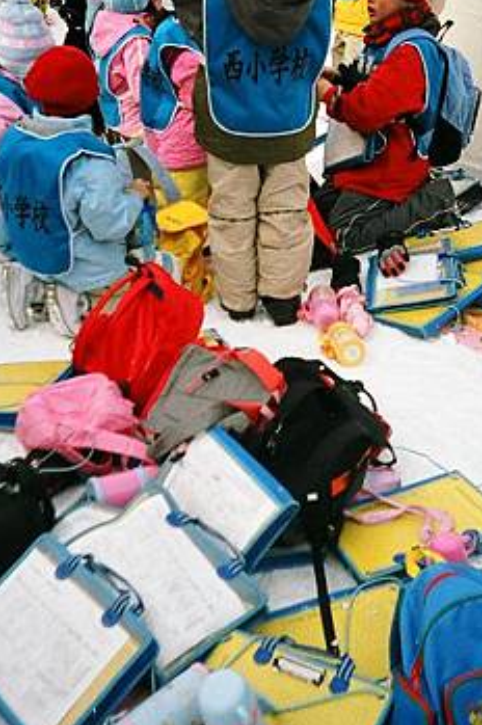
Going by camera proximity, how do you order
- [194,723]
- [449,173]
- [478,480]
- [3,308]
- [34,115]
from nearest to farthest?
[194,723], [478,480], [34,115], [3,308], [449,173]

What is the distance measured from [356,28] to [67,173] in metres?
2.48

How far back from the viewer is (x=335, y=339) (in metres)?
3.44

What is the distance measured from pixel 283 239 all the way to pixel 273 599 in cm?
171

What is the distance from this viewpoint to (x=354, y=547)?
242 cm

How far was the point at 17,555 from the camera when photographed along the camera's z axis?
2326 millimetres

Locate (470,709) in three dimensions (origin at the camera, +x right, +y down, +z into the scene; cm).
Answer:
(45, 68, 174)

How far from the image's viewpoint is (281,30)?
3.14m

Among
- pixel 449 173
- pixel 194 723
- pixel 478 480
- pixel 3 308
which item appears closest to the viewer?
pixel 194 723

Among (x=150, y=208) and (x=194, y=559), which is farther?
(x=150, y=208)

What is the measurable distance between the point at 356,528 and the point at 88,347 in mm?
1140

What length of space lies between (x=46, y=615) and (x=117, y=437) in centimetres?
67

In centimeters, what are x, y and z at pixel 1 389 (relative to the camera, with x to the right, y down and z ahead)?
(-87, 10, 310)

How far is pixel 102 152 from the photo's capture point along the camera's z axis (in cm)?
315

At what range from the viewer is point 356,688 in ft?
6.33

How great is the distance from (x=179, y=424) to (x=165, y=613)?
65cm

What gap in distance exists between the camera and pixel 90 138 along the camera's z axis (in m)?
3.17

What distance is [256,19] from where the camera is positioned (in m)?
3.10

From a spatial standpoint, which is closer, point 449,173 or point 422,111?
point 422,111

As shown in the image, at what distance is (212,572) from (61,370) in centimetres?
127

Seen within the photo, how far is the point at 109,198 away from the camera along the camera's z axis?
122 inches

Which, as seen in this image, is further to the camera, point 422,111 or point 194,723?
point 422,111

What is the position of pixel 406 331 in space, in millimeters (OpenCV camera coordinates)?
(687, -132, 3545)
